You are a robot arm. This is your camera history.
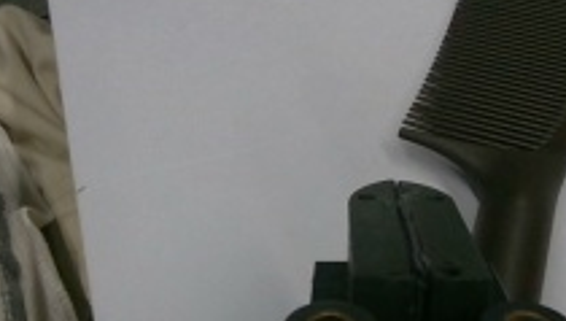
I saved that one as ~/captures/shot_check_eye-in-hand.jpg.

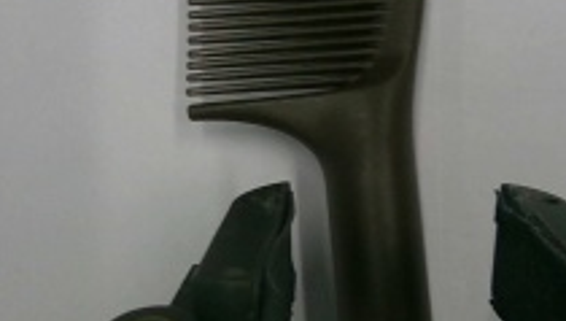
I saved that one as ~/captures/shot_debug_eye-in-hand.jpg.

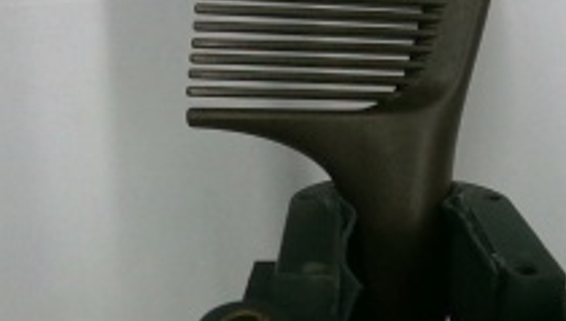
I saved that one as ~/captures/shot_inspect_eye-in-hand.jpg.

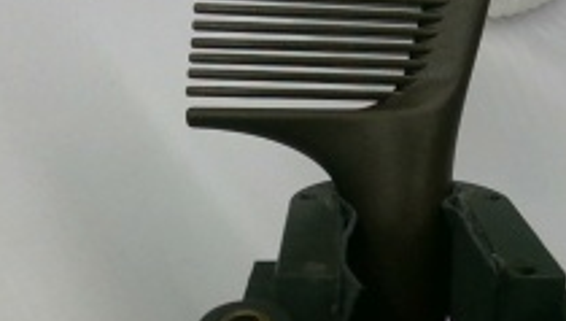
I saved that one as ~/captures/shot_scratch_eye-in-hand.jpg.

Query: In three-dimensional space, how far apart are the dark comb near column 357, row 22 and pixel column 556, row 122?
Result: 161 millimeters
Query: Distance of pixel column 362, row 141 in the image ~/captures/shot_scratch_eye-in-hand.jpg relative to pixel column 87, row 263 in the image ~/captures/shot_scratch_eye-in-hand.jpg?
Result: 133 millimeters
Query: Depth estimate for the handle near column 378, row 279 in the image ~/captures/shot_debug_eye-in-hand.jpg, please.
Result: 111 millimeters
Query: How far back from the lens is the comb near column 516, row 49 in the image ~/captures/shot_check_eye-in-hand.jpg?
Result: 182 millimeters
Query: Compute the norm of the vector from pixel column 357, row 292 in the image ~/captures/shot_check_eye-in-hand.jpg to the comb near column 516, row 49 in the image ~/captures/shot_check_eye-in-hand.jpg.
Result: 136 millimeters
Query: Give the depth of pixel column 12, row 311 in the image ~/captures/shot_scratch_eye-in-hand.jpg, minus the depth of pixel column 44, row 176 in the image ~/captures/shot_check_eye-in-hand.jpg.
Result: -70 millimeters
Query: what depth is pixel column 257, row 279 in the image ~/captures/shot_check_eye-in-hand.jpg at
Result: 147 millimeters
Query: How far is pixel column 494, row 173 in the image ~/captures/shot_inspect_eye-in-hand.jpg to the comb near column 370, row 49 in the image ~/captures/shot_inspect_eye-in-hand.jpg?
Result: 73 millimeters
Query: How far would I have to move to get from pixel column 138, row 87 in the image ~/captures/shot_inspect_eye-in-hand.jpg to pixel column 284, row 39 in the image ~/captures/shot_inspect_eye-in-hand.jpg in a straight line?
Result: 65 millimeters
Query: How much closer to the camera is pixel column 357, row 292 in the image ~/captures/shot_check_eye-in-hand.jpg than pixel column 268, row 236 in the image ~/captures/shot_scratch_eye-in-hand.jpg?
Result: 125 millimeters
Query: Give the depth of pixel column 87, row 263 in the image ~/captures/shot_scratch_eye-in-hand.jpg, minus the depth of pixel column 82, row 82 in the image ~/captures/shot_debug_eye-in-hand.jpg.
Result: 66 millimeters
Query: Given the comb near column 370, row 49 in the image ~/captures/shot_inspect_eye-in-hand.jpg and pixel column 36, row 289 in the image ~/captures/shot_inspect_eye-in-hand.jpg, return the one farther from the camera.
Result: pixel column 36, row 289 in the image ~/captures/shot_inspect_eye-in-hand.jpg
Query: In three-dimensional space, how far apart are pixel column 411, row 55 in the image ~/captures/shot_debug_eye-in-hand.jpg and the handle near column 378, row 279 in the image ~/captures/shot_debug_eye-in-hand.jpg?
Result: 47 millimeters
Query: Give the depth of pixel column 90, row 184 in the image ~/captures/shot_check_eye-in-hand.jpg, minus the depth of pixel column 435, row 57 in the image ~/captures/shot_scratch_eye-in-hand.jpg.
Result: 71 millimeters
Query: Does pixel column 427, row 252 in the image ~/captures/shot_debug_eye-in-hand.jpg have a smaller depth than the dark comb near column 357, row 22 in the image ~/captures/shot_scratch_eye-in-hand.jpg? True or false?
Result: false
